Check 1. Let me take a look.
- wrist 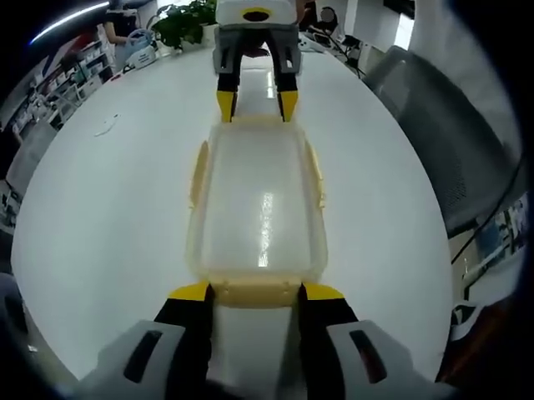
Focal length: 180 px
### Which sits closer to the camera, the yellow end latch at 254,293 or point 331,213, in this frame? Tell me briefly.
Closer: the yellow end latch at 254,293

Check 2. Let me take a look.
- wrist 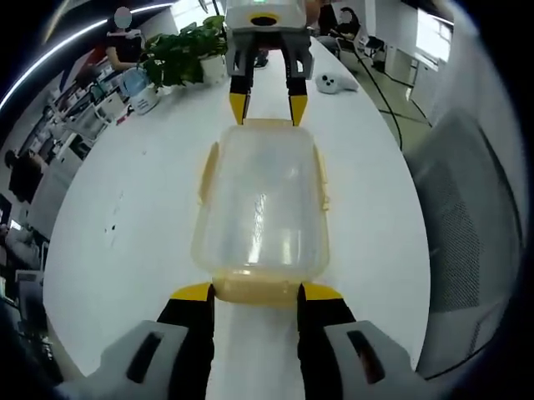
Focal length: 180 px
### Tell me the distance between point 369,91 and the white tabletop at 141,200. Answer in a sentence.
I get 274.7 cm.

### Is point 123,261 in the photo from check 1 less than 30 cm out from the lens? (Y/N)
Y

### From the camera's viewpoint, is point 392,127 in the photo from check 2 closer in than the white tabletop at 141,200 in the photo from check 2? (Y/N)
N

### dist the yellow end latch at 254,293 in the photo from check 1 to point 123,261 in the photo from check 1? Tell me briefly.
~13.2 cm

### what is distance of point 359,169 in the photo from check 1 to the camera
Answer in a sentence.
The camera is 17.7 cm from point 359,169 in the photo from check 1.

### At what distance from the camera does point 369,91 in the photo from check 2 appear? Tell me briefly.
177.1 cm from the camera.

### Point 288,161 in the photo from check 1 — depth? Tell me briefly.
17.7 cm or so.

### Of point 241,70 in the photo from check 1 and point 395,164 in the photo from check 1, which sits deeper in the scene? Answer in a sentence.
Point 241,70 in the photo from check 1 is further away.

